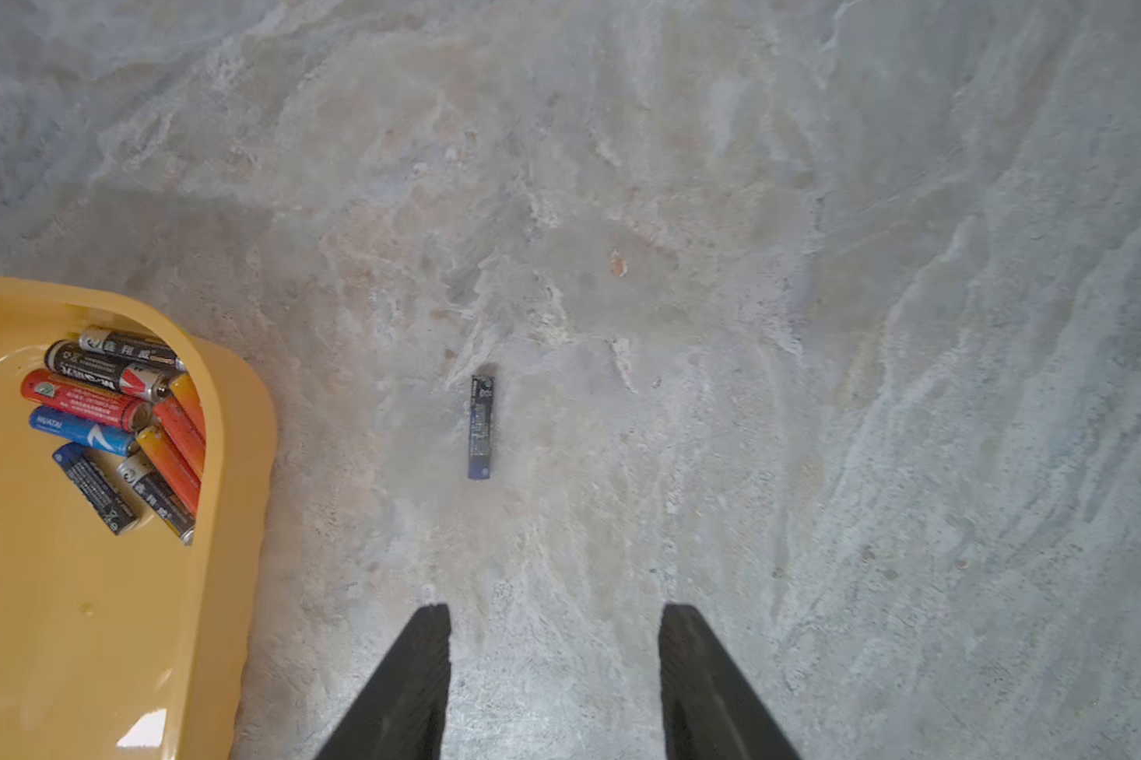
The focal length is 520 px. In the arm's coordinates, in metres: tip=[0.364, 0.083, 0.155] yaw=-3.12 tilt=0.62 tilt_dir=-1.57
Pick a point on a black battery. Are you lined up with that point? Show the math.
Black battery: at (479, 425)
Spot straight below the gripper: (552, 499)
Offset right in the picture ~ -0.032 m
Offset up in the picture ~ 0.031 m
Picture right, in the arm's axes = (cos(yaw), sin(yaw)) = (cos(-3.12), sin(-3.12)) = (-1.000, -0.022)
Picture up, in the arm's axes = (-sin(yaw), cos(yaw)) = (0.022, -1.000)
Move = offset right * picture right + offset up * picture up = -0.032 * (-1.000, -0.022) + 0.031 * (0.022, -1.000) = (0.033, -0.030) m
Goal = tip + move = (0.364, 0.083) + (0.033, -0.030) = (0.397, 0.053) m
Length of the move = sqrt(0.033**2 + (-0.030)**2) = 0.045 m
Lined up (within 0.02 m)? 0.045 >= 0.02, so no
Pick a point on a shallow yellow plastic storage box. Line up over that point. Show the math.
Shallow yellow plastic storage box: at (28, 639)
Spot straight below the gripper: (552, 499)
Offset right in the picture ~ -0.227 m
Offset up in the picture ~ -0.057 m
Picture right, in the arm's axes = (cos(yaw), sin(yaw)) = (cos(-3.12), sin(-3.12)) = (-1.000, -0.022)
Picture up, in the arm's axes = (-sin(yaw), cos(yaw)) = (0.022, -1.000)
Move = offset right * picture right + offset up * picture up = -0.227 * (-1.000, -0.022) + (-0.057) * (0.022, -1.000) = (0.226, 0.062) m
Goal = tip + move = (0.364, 0.083) + (0.226, 0.062) = (0.590, 0.145) m
Length of the move = sqrt(0.226**2 + 0.062**2) = 0.234 m
Lined up to begin with (within 0.02 m)? 0.234 >= 0.02, so no
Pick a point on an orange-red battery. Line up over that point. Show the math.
Orange-red battery: at (49, 390)
Spot straight below the gripper: (552, 499)
Offset right in the picture ~ -0.218 m
Offset up in the picture ~ 0.043 m
Picture right, in the arm's axes = (cos(yaw), sin(yaw)) = (cos(-3.12), sin(-3.12)) = (-1.000, -0.022)
Picture up, in the arm's axes = (-sin(yaw), cos(yaw)) = (0.022, -1.000)
Move = offset right * picture right + offset up * picture up = -0.218 * (-1.000, -0.022) + 0.043 * (0.022, -1.000) = (0.219, -0.038) m
Goal = tip + move = (0.364, 0.083) + (0.219, -0.038) = (0.583, 0.045) m
Length of the move = sqrt(0.219**2 + (-0.038)**2) = 0.222 m
Lined up to begin with (within 0.02 m)? 0.222 >= 0.02, so no
